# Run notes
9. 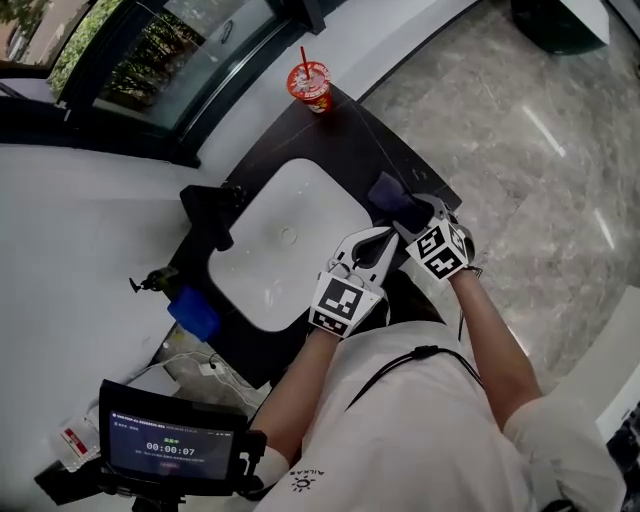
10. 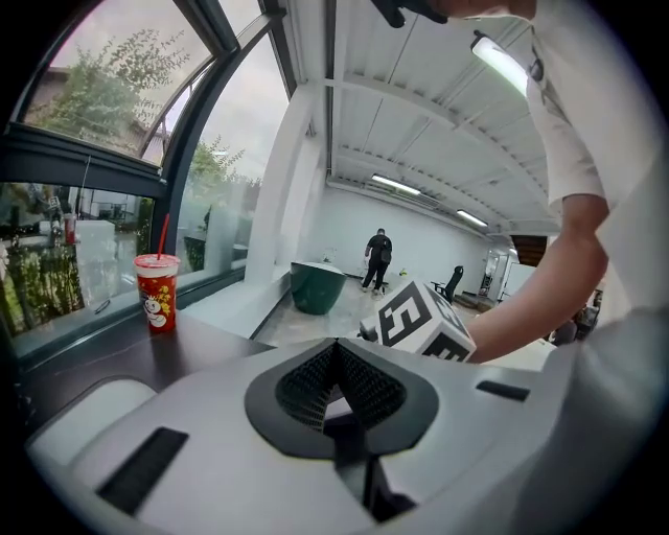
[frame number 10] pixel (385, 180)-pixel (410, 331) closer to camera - Pixel (410, 331)
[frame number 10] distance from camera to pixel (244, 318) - 1.04 m
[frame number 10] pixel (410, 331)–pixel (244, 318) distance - 1.24 m
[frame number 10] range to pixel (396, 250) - 4.61 m
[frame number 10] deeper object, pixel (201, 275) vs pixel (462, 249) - Pixel (462, 249)
